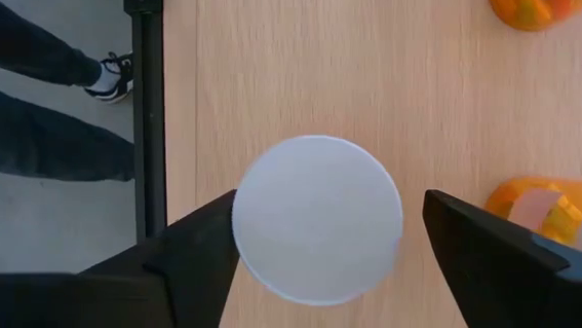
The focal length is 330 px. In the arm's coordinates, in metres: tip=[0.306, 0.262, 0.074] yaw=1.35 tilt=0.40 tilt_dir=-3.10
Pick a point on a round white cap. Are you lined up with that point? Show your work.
Round white cap: pixel (317, 218)
Going straight down, the gripper lands at: (339, 202)
Gap right in the picture ≈ -0.005 m
Gap up in the picture ≈ 0.000 m
Picture right, in the arm's axes = (cos(yaw), sin(yaw)) = (cos(1.35), sin(1.35)) = (0.219, 0.976)
Picture up, in the arm's axes = (-sin(yaw), cos(yaw)) = (-0.976, 0.219)
Move = gap right · picture right + gap up · picture up = -0.005 · (0.219, 0.976) + 0.000 · (-0.976, 0.219) = (-0.001, -0.005) m
Goal = tip + move = (0.306, 0.262) + (-0.001, -0.005) = (0.305, 0.257) m
Length of the move = √((-0.001)² + (-0.005)²) = 0.005 m
Lined up (within 0.02 m)? 0.005 < 0.02, so yes
